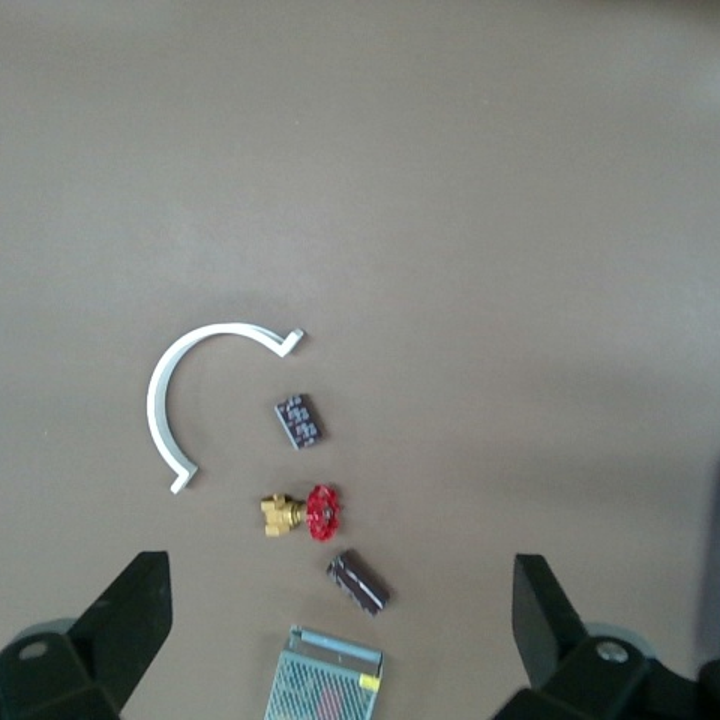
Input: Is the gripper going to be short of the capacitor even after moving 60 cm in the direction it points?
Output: No
